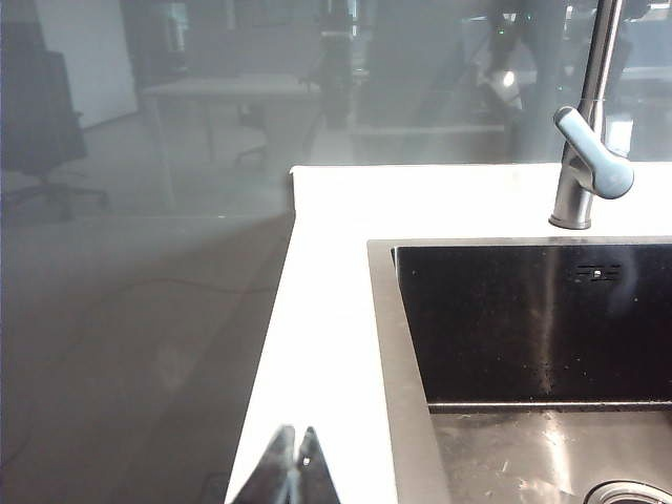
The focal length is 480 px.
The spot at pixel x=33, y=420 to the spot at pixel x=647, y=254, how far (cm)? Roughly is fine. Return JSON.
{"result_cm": 91}

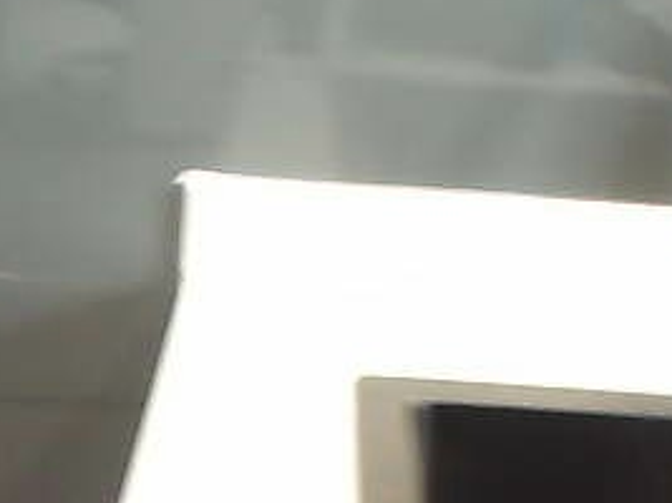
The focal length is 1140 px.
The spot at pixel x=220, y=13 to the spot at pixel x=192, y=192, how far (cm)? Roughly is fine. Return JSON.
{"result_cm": 10}

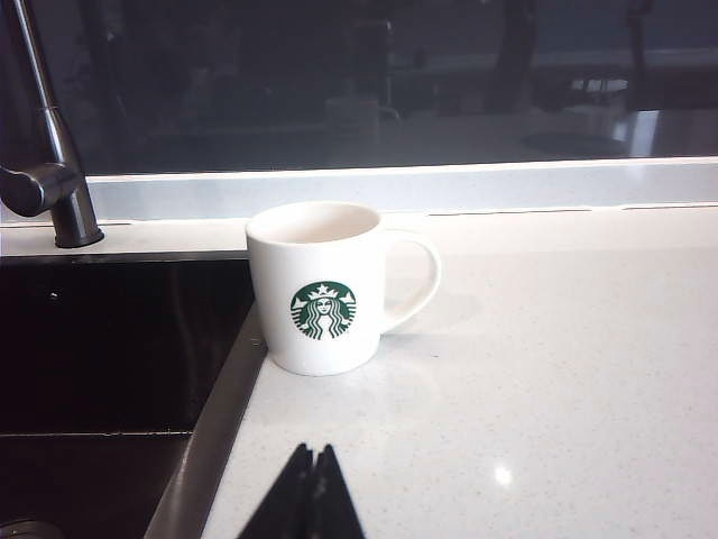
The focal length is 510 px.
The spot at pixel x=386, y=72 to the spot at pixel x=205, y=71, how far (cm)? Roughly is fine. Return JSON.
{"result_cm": 20}

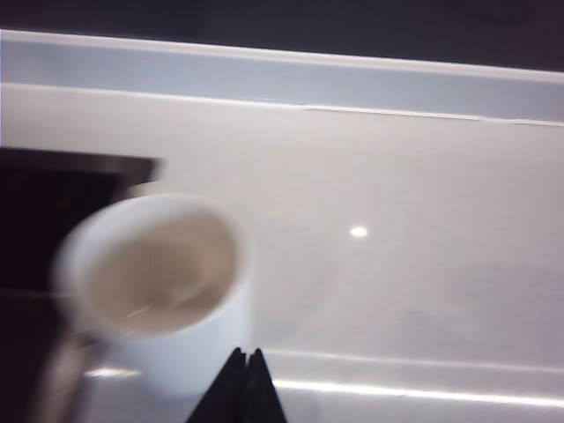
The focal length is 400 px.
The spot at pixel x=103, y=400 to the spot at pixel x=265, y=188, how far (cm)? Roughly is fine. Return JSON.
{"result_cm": 20}

